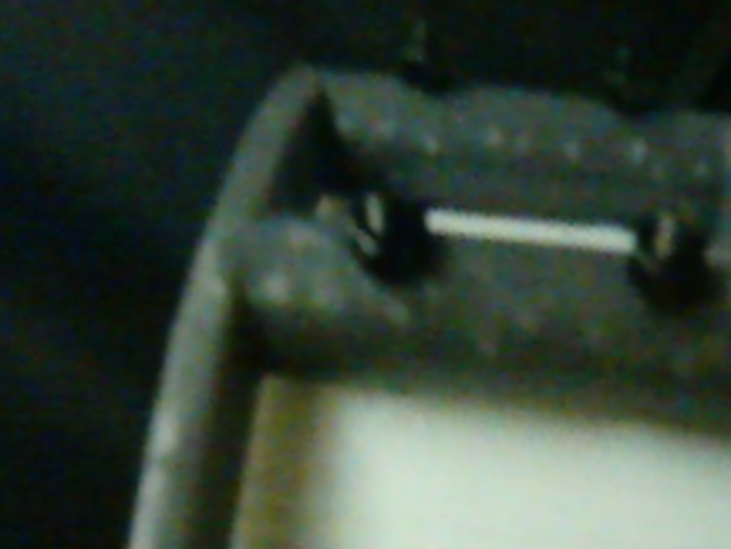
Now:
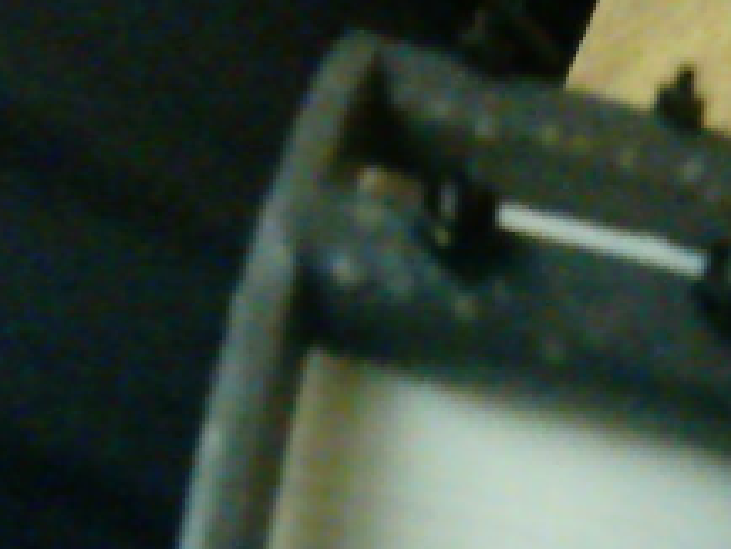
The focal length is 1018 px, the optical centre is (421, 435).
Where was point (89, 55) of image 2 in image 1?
out of view
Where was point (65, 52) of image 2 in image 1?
out of view
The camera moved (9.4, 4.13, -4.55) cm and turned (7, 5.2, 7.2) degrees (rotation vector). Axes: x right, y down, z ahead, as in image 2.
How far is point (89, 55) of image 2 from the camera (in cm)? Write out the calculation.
Match in image 1: out of view, so can't triangulate
Estimated depth ~ 73.2 cm
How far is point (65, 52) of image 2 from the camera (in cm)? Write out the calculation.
Match in image 1: out of view, so can't triangulate
Estimated depth ~ 72.7 cm
